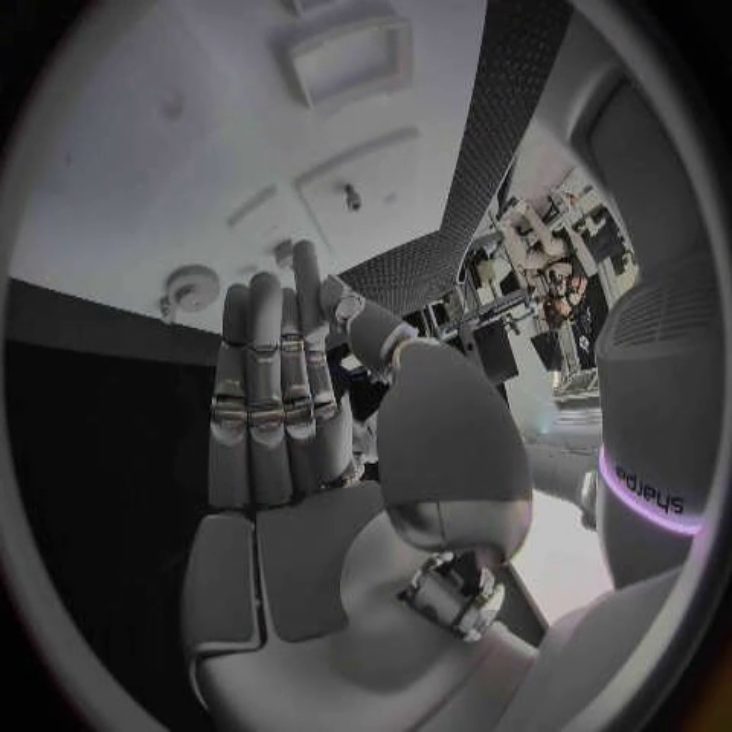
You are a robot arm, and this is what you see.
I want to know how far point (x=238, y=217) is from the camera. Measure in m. about 0.143 meters
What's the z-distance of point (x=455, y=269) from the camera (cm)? about 43.7 centimeters
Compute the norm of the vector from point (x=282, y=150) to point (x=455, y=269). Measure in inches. about 17.2 inches
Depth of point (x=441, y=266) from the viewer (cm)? about 39.8 centimeters
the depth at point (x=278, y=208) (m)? about 0.155 meters
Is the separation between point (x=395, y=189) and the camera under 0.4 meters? yes
